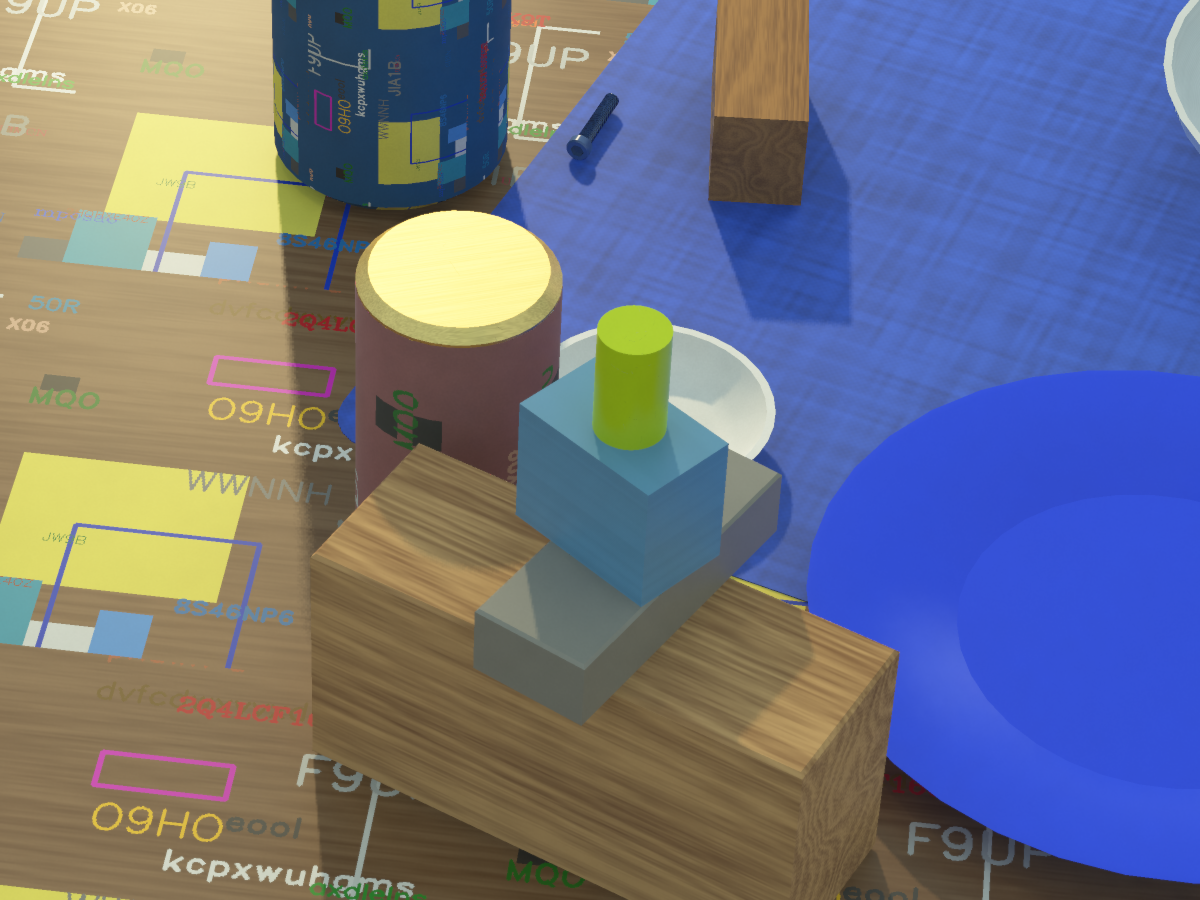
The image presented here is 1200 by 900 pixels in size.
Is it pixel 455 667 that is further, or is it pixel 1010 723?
pixel 1010 723

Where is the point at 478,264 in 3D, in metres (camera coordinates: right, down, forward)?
(-0.039, -0.059, 1.250)

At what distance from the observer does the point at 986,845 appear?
1240mm

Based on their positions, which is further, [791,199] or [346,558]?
[791,199]

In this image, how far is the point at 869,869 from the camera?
1231 mm

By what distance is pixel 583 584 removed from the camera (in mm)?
1157

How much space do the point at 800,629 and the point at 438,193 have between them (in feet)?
1.093

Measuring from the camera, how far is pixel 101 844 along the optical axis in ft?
4.021

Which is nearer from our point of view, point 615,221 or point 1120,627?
point 1120,627

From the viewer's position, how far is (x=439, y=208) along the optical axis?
1465 mm

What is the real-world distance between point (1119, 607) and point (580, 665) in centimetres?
25.6

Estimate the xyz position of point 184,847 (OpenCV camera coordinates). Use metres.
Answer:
(-0.130, 0.124, 1.226)

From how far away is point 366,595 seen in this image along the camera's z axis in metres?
1.196

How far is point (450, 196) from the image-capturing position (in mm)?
1460

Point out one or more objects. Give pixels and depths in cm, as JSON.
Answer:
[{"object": "cylinder", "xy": [632, 377], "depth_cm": 111.6}]

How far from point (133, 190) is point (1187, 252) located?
393 mm

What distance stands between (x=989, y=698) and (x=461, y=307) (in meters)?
0.217

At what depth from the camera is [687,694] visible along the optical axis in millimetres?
1161
